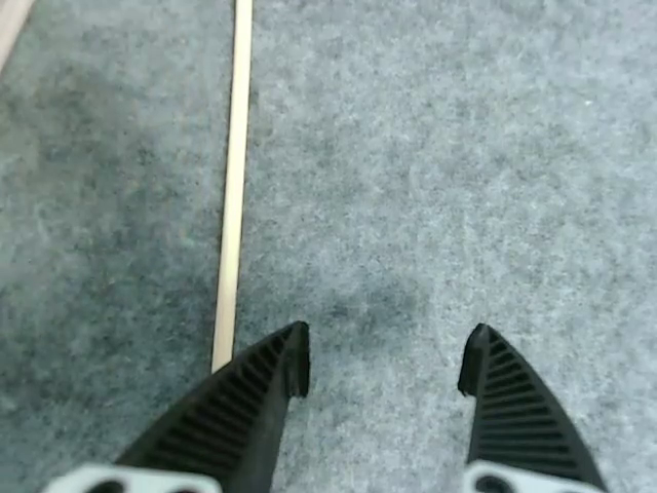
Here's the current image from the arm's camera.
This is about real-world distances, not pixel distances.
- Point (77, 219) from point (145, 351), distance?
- 48 millimeters
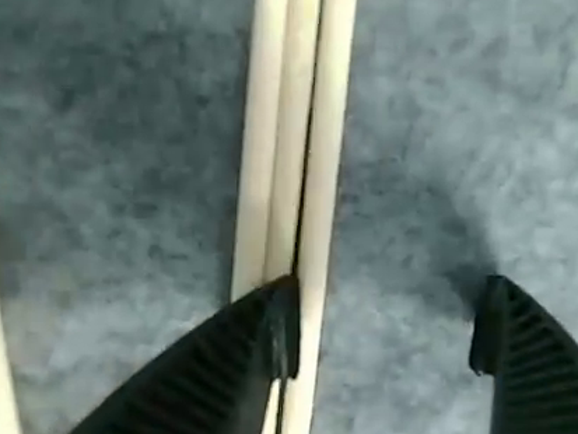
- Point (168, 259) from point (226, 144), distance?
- 25 millimeters
